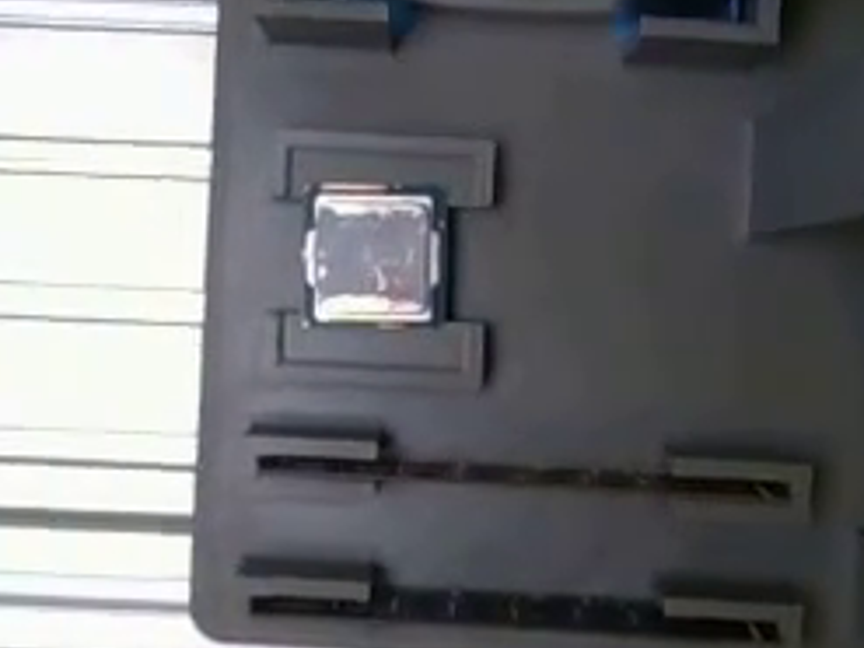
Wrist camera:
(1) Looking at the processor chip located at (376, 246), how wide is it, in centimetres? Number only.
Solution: 3.6
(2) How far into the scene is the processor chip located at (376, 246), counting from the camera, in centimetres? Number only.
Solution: 35.5
